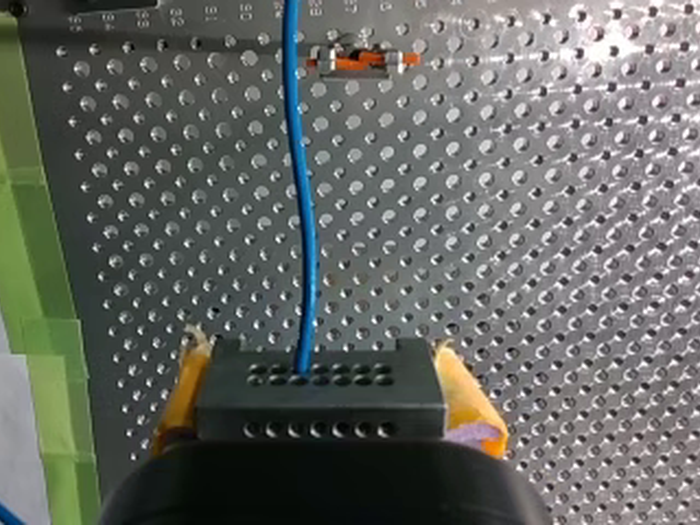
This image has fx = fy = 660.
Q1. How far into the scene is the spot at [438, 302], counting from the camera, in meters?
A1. 0.442 meters

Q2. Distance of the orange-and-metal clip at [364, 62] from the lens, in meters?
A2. 0.242 meters

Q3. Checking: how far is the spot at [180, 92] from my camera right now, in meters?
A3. 0.393 meters

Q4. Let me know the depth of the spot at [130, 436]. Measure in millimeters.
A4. 467 millimeters

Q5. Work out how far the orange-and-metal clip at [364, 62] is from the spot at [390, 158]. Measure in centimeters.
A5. 17.0 centimeters

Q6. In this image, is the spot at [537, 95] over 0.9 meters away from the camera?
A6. no

